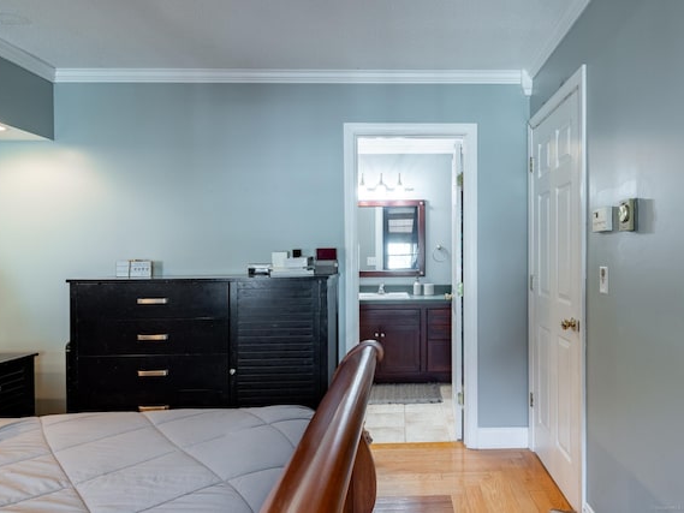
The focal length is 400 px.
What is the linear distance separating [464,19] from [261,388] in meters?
2.25

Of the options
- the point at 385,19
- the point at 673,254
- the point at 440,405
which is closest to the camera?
the point at 673,254

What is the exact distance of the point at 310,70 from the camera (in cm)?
268

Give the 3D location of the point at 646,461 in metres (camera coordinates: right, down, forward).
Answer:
(1.10, 0.75, 1.51)

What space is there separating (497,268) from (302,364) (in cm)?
146

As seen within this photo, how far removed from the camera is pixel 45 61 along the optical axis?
2.52 meters

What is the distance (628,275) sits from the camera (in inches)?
63.4

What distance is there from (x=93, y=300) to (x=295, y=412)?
1.47 meters

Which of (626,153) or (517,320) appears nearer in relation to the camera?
(626,153)

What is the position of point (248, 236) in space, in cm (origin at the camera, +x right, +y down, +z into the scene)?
(-64, -14, 274)

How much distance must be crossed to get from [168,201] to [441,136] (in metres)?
1.92

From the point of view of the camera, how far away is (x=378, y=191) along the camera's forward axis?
4477 mm

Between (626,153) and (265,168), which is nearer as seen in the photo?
(626,153)

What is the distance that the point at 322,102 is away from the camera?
2751 millimetres

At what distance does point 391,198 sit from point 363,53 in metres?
2.14

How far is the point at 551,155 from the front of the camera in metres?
2.37

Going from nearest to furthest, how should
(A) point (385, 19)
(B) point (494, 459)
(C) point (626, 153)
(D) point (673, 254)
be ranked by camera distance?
(D) point (673, 254), (C) point (626, 153), (A) point (385, 19), (B) point (494, 459)

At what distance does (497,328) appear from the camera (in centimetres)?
277

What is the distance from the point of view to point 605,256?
177 cm

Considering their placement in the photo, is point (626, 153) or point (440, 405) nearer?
point (626, 153)

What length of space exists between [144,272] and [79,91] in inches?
52.0

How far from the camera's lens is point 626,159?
161cm

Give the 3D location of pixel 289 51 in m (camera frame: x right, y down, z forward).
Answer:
(-0.32, -1.24, 2.43)
